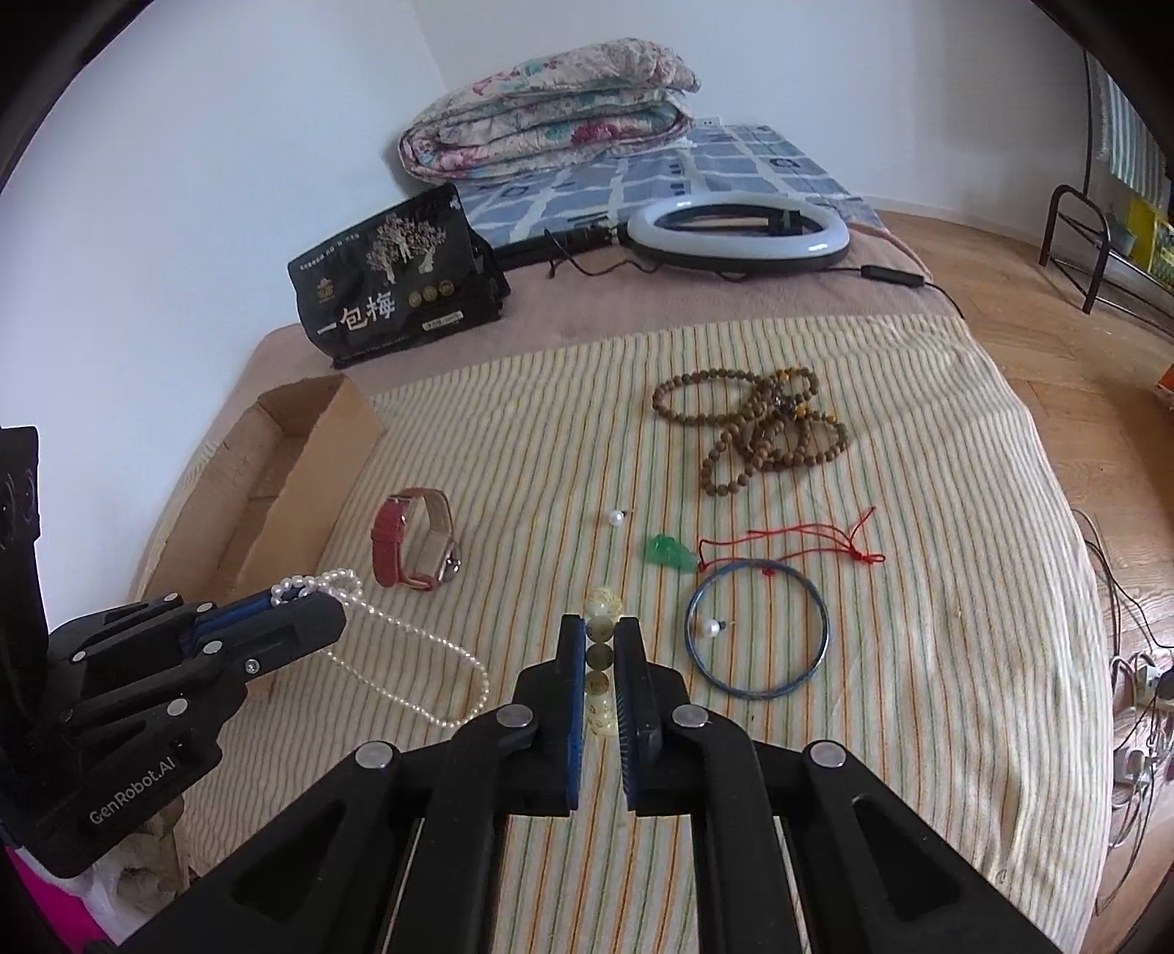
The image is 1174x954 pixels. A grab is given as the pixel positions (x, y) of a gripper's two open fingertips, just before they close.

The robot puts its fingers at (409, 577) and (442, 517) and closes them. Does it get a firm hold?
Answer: No

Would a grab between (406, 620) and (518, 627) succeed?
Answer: No

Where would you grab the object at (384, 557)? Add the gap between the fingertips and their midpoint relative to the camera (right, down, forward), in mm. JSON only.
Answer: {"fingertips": [[373, 594], [457, 512]], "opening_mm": 69, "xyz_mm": [-100, 24, 244]}

